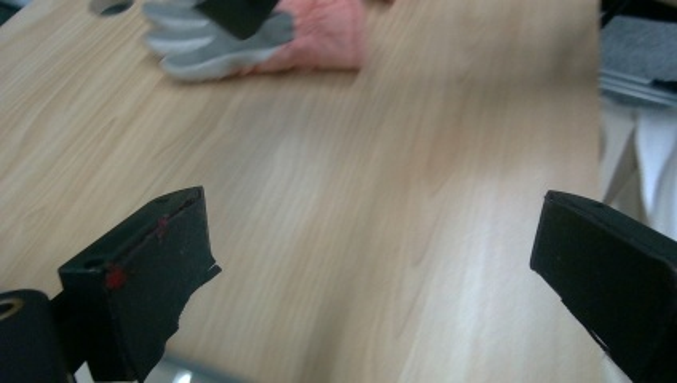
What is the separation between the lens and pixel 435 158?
0.29 m

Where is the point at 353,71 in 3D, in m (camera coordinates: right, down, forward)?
(0.015, -0.117, 0.335)

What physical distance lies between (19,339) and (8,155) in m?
0.34

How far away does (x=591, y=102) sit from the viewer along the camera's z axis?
1.039 feet

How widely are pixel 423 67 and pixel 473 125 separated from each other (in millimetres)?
79

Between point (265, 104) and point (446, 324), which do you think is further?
point (265, 104)

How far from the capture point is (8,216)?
0.26 metres

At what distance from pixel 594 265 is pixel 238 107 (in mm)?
296

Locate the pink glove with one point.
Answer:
(264, 35)

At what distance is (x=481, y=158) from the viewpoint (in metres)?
0.29

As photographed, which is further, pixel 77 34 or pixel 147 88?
pixel 77 34

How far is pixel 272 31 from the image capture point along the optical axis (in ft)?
1.01

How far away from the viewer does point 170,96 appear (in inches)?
12.62

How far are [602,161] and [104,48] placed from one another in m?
0.49

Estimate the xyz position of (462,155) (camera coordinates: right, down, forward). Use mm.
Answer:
(103, -31, 290)

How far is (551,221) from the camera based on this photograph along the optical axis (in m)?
0.08

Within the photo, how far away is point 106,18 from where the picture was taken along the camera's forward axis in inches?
14.72

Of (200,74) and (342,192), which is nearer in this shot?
(342,192)
